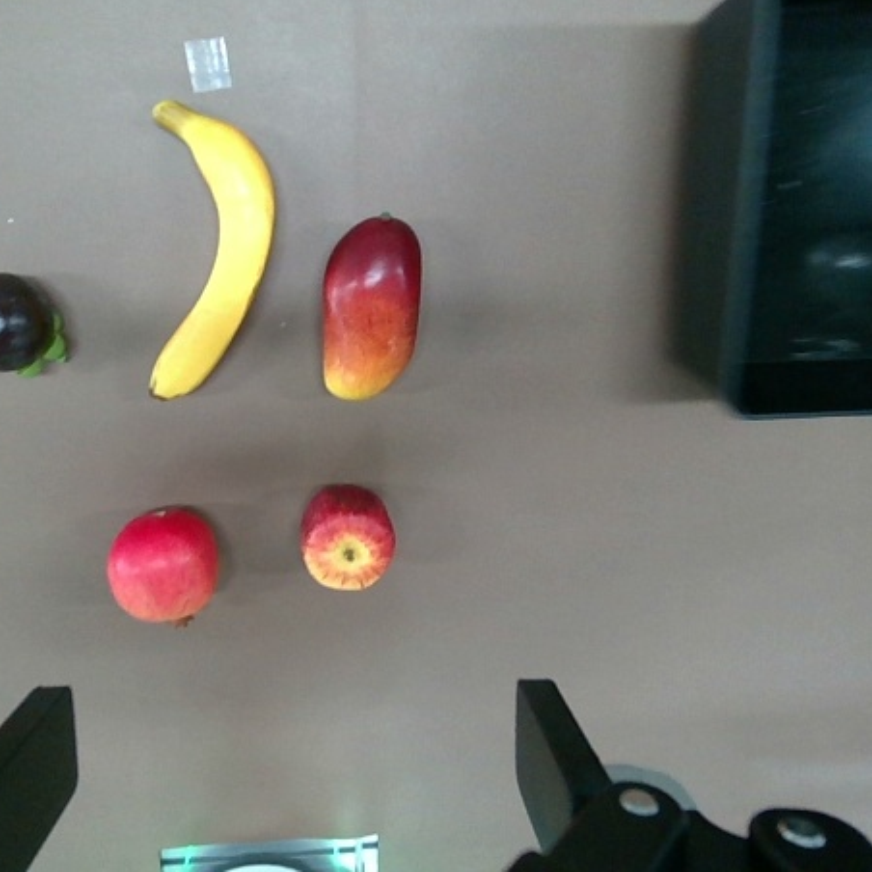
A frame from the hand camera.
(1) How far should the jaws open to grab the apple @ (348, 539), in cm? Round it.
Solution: It's about 6 cm across.
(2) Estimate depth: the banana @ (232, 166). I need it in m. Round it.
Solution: I'd estimate 0.46 m.
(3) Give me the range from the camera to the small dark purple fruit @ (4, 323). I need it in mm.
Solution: About 458 mm.
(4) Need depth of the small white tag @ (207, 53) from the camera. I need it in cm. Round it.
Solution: Roughly 46 cm from the viewpoint.
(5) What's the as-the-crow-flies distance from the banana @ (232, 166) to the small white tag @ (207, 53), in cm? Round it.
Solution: Around 7 cm, point to point.
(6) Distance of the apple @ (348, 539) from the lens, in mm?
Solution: About 505 mm from the camera.
